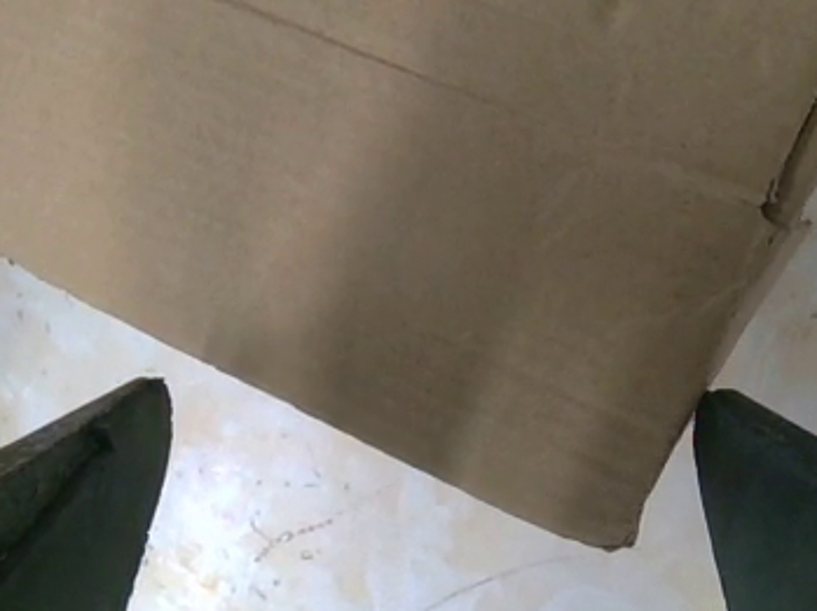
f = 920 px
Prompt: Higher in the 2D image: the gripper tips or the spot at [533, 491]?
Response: the gripper tips

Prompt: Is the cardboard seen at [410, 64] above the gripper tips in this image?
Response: yes

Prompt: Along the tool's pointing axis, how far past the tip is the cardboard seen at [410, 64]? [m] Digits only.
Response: 0.029

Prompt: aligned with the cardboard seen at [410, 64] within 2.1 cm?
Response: no

